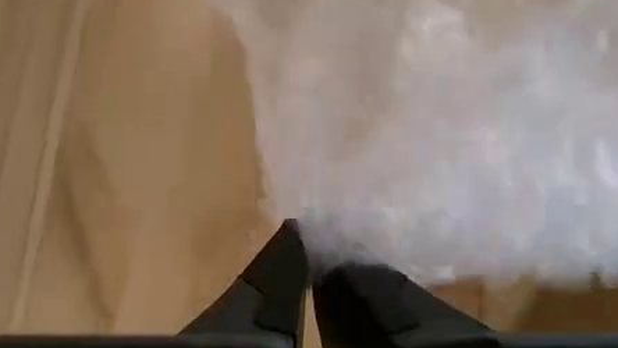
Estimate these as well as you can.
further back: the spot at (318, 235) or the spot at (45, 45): The spot at (45, 45).
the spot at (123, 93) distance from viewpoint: 18.2 cm.
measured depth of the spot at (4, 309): 22.1 cm.
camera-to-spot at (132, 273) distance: 21.5 cm.
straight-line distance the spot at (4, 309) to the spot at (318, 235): 21.2 cm.
